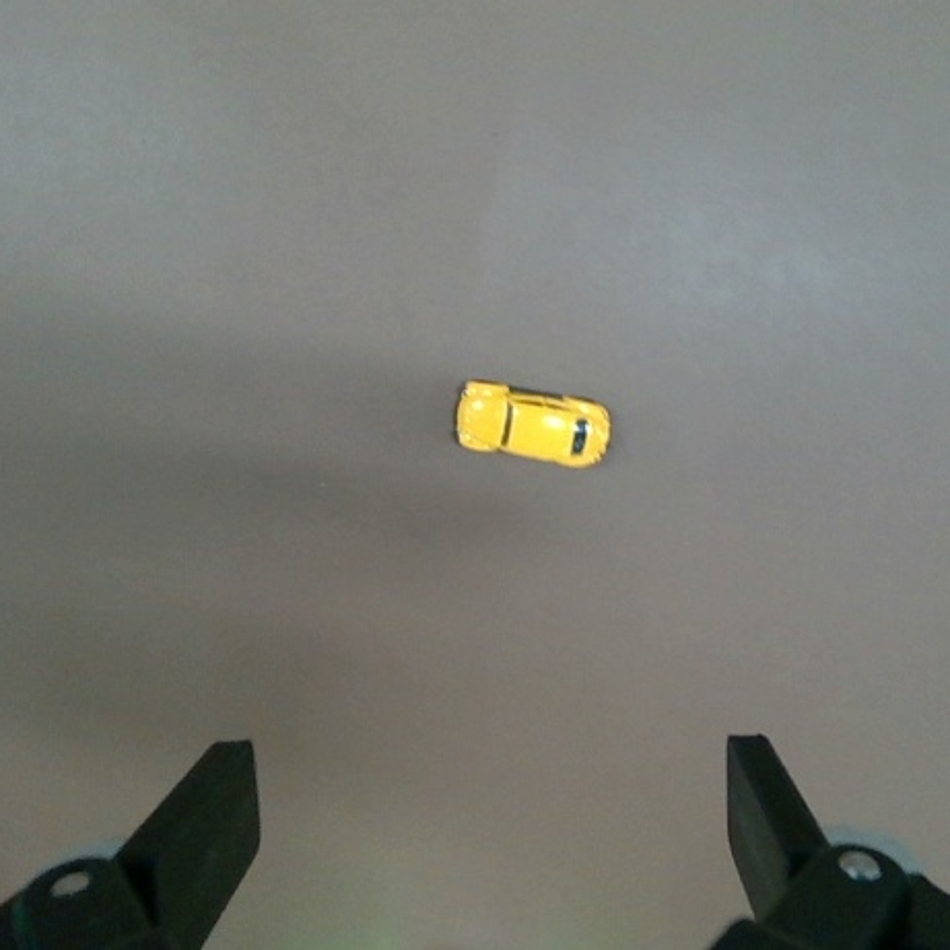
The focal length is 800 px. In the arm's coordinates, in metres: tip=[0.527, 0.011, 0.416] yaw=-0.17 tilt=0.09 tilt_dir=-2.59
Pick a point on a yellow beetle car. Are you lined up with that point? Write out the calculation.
Yellow beetle car: at (557, 429)
Spot straight below the gripper: (563, 449)
Gap right in the picture ≈ -0.003 m
Gap up in the picture ≈ 0.013 m
Picture right, in the arm's axes = (cos(yaw), sin(yaw)) = (cos(-0.17), sin(-0.17)) = (0.986, -0.169)
Picture up, in the arm's axes = (-sin(yaw), cos(yaw)) = (0.169, 0.986)
Move = gap right × picture right + gap up × picture up = -0.003 × (0.986, -0.169) + 0.013 × (0.169, 0.986) = (-0.001, 0.013) m
Goal = tip + move = (0.527, 0.011) + (-0.001, 0.013) = (0.526, 0.024) m
Length of the move = √((-0.001)² + 0.013²) = 0.013 m
Lined up (within 0.02 m)? 0.013 < 0.02, so yes
